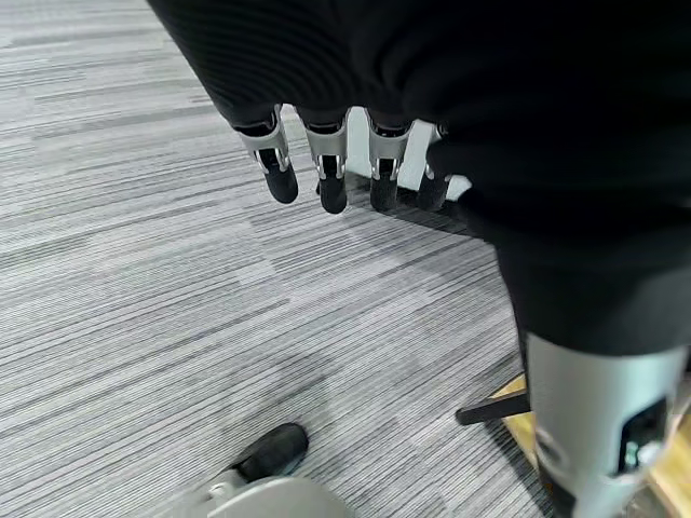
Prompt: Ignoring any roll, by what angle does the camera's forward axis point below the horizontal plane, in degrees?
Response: 57°

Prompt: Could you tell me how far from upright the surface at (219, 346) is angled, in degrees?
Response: 90°

